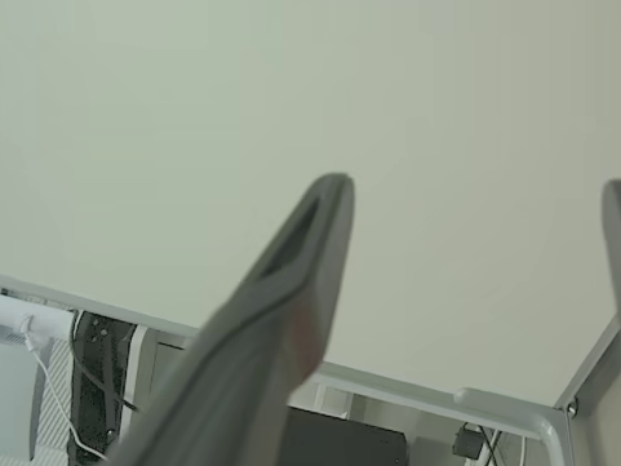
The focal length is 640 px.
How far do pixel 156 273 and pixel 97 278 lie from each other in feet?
0.288

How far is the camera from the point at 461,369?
1.016 metres

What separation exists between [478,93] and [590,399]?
0.643 m

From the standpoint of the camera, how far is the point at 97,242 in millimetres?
975

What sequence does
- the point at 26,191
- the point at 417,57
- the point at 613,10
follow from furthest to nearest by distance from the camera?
1. the point at 26,191
2. the point at 417,57
3. the point at 613,10

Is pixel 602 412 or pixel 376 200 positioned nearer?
pixel 376 200

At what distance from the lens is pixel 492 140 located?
758mm

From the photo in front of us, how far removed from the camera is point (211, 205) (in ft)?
2.956

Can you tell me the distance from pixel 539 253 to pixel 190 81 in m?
0.503

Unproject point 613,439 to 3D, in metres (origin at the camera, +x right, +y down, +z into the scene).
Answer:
(0.470, 0.333, 0.952)

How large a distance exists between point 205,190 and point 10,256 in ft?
1.037

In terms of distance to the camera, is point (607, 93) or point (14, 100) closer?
point (607, 93)

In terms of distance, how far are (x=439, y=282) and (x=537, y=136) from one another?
0.891 feet

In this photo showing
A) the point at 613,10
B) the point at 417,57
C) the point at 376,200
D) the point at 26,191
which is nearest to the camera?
the point at 613,10

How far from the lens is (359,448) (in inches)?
93.19

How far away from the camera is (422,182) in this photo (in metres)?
0.816

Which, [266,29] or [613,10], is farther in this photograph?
[266,29]

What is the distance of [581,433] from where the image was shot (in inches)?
41.91

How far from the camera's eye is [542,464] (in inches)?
47.34

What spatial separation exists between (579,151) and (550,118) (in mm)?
63

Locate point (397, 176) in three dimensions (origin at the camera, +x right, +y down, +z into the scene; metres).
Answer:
(0.108, -0.072, 0.818)

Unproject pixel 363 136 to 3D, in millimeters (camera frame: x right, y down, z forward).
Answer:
(63, -120, 792)

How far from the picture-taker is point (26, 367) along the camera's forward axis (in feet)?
4.398
